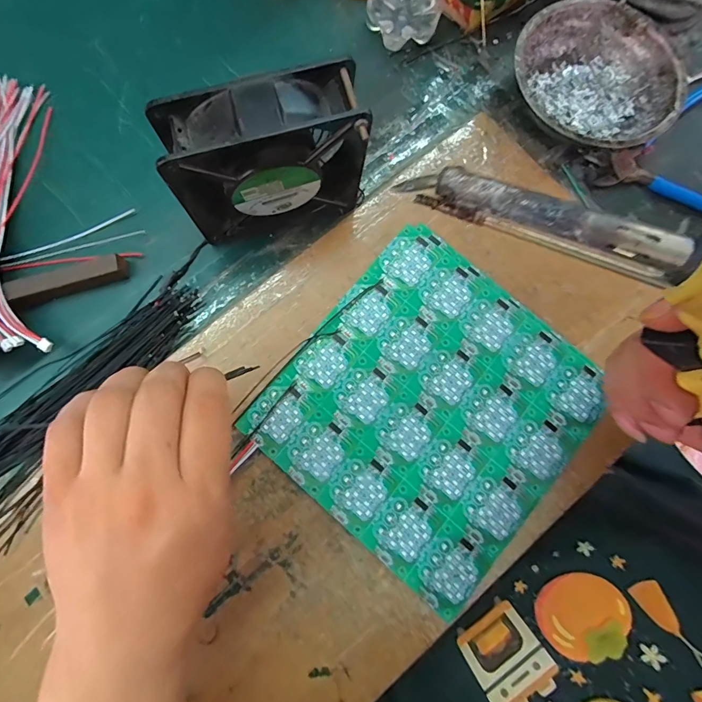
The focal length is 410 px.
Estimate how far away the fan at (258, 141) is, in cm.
27.6
